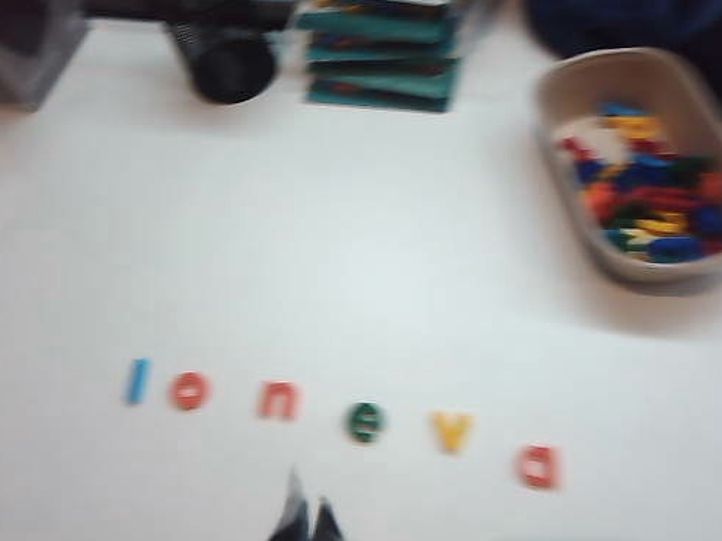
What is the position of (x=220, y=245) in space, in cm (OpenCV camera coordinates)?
(-10.8, -2.0, 51.2)

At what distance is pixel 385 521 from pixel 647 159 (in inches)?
12.28

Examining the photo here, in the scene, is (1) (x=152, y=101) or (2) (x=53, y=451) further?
(1) (x=152, y=101)

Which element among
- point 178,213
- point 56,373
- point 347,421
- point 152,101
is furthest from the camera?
point 152,101

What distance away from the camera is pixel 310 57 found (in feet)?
1.87

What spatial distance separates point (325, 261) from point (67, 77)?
0.35 metres

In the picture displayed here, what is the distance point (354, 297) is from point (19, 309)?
0.841 feet

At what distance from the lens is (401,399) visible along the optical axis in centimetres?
42.3

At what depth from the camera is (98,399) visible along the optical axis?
45.7 centimetres

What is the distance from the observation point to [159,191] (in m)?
0.55

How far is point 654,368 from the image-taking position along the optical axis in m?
0.41

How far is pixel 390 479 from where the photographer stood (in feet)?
1.30

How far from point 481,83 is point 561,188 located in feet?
0.43

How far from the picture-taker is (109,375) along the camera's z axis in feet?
1.52

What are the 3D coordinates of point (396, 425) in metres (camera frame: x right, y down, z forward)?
(0.022, 0.097, 0.415)

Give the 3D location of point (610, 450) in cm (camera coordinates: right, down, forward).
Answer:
(14.6, 10.5, 38.7)

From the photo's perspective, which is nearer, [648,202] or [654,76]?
[648,202]

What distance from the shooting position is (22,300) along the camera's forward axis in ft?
1.68

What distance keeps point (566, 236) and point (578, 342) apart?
8.4 cm

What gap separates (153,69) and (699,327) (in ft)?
1.71

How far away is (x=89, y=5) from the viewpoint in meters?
0.72

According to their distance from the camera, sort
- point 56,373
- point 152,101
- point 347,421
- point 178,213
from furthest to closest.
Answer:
point 152,101 → point 178,213 → point 56,373 → point 347,421

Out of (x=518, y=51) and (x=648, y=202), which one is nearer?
(x=648, y=202)
